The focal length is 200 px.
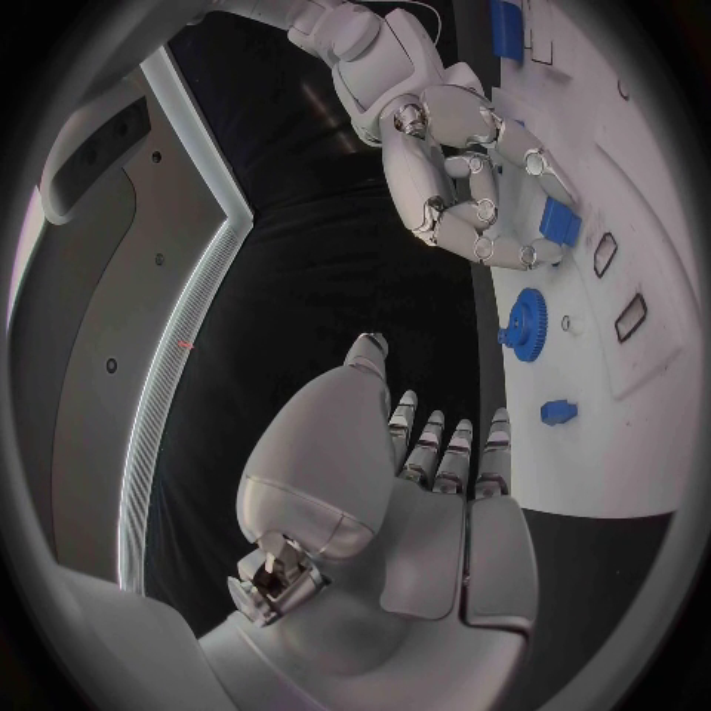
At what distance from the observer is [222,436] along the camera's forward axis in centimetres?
73.5

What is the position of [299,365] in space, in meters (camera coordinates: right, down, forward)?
(-0.234, 0.029, 0.753)

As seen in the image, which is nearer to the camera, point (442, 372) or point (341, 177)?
point (442, 372)

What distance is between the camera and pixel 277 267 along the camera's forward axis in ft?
3.376

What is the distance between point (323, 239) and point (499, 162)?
967 millimetres

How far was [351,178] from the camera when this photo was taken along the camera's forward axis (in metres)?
1.132

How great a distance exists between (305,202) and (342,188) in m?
0.280

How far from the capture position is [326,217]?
1.088 meters

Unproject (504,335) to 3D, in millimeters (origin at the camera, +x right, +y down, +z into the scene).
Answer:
(163, -18, 191)

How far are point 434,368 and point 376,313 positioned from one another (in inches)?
10.71

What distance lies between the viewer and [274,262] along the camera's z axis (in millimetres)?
1052

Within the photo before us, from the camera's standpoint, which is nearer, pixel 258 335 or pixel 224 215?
pixel 258 335

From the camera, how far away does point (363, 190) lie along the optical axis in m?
1.115

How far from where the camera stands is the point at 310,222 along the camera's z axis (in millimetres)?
1111

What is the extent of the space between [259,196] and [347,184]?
711 mm

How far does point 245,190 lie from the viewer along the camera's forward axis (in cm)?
121.8

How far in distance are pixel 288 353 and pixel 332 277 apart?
0.335 m

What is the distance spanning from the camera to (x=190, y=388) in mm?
899

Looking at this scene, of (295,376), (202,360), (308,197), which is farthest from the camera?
(308,197)

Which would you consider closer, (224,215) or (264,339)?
(264,339)

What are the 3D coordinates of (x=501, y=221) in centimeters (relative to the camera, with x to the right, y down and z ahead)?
(20.4, -15.6, 22.1)

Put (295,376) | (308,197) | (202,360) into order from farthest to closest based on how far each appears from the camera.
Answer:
(308,197), (202,360), (295,376)

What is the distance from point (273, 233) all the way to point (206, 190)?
1.986ft
